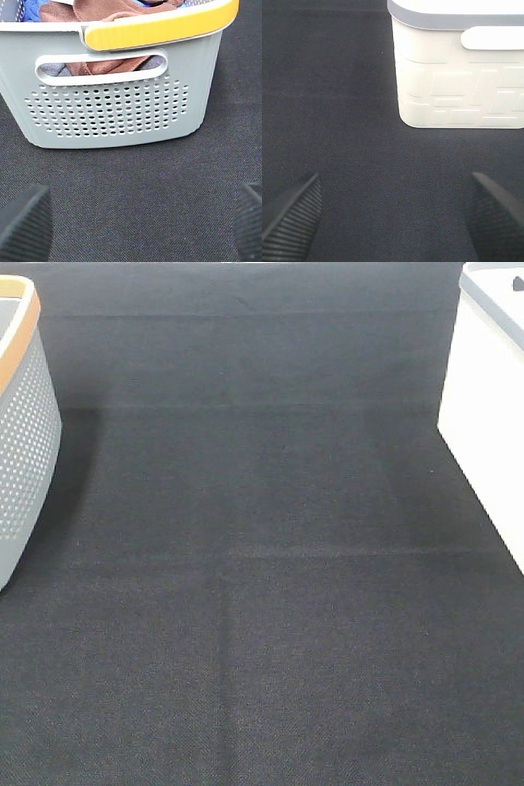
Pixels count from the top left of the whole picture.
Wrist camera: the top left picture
[request] would 100 millimetres of forward travel leave the gripper short of the basket at (107, 111)
[reply] yes
[request] In the wrist camera, up or down from the end effector centerline, how far is the towel at (87, 11)? Say it as you would aloud.
[reply] up thirty-seven millimetres
[request] if the hand moves 700 millimetres straight ahead, does it still fall short of the towel at (87, 11)
[reply] no
[request] What lateral offset do the fingertips have to make up to be aligned with the towel at (87, 11)? Say it as you would aloud.
[reply] left sixty-eight millimetres
